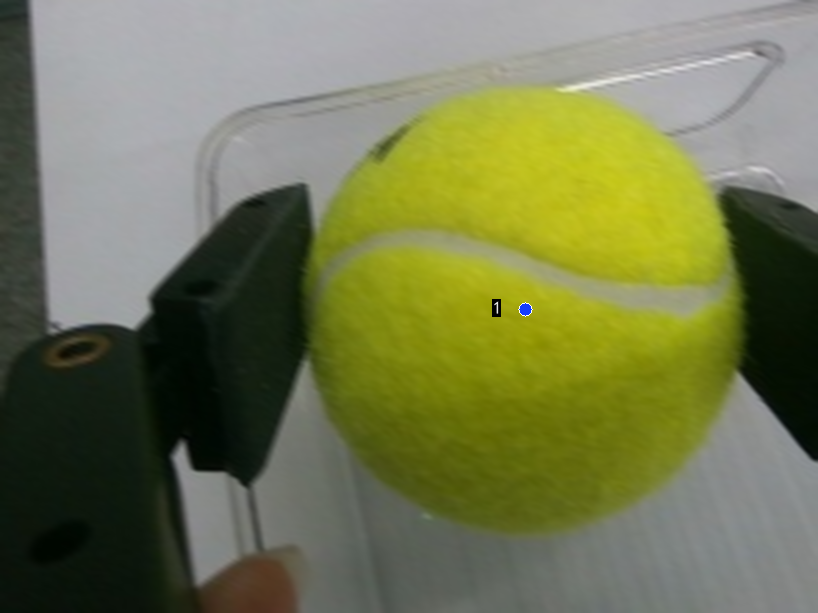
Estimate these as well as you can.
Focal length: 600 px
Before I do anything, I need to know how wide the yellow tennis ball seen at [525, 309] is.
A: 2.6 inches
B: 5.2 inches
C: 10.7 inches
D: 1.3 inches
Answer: A: 2.6 inches
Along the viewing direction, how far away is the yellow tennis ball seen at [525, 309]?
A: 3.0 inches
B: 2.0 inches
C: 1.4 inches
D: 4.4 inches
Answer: A: 3.0 inches
